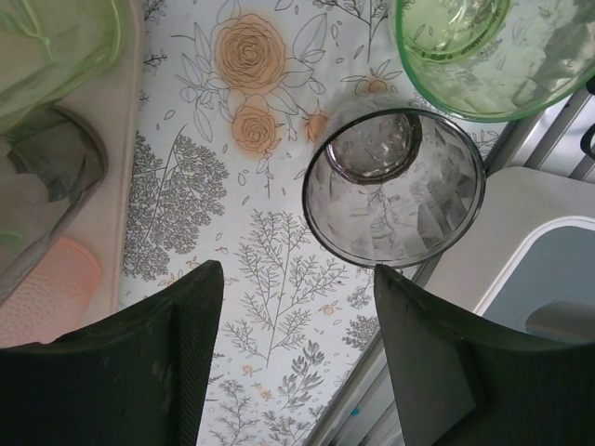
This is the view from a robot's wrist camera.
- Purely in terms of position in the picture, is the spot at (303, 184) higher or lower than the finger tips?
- higher
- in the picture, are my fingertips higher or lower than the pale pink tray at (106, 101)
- lower
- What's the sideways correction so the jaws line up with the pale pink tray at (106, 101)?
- left 11.1cm
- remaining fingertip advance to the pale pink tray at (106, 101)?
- 10.6cm
